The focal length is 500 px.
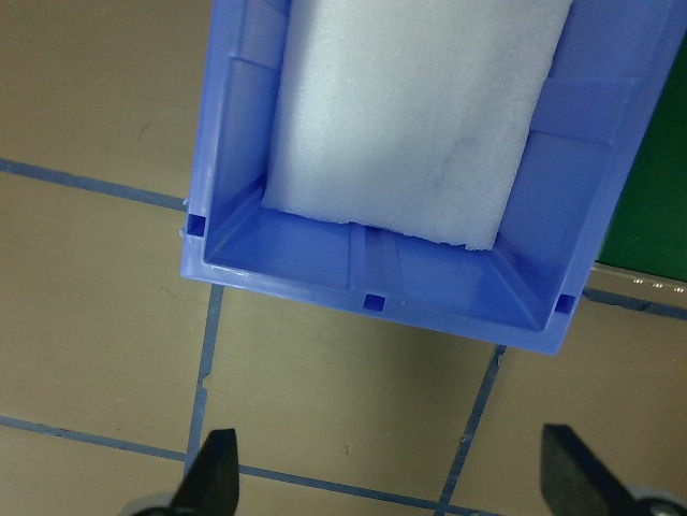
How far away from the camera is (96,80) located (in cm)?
34.5

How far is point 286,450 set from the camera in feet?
1.451

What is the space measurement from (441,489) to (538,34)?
379mm

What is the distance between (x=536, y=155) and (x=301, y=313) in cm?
20.9

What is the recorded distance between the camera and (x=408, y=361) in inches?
16.23

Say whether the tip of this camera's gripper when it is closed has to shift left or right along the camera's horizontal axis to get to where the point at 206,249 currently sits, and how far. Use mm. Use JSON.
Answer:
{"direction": "left", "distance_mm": 81}

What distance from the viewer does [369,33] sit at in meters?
0.304

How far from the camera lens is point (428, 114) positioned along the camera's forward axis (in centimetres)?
31.8

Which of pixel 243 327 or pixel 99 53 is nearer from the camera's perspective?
pixel 99 53

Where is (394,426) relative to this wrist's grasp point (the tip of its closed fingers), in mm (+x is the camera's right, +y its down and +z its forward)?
(29, 87, 272)

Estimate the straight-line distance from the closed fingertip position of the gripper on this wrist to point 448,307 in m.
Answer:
0.109

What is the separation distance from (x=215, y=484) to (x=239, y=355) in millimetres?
296

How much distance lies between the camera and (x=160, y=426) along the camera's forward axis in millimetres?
437

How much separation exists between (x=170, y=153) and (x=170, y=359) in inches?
6.71

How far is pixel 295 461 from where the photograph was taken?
44.6 centimetres

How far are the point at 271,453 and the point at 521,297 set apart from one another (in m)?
0.276

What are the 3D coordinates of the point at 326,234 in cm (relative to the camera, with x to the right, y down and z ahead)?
(-1.3, -1.6, 32.3)

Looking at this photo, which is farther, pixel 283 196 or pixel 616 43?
pixel 283 196

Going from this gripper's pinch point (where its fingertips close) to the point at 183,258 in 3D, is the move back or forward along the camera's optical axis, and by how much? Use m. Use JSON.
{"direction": "forward", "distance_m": 0.083}

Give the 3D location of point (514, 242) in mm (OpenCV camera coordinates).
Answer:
(106, -11, 315)

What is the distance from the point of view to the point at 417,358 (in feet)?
1.349

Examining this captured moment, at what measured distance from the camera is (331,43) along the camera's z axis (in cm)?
30.6

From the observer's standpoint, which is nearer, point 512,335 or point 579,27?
point 512,335

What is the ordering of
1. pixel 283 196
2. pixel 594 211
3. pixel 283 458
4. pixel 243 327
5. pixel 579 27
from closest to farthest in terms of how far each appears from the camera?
pixel 594 211, pixel 579 27, pixel 283 196, pixel 243 327, pixel 283 458

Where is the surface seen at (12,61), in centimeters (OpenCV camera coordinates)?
(-23.1, -13.7, 34.3)

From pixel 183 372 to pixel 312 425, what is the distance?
120 millimetres

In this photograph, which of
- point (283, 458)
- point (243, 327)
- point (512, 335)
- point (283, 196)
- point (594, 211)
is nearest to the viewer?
point (594, 211)
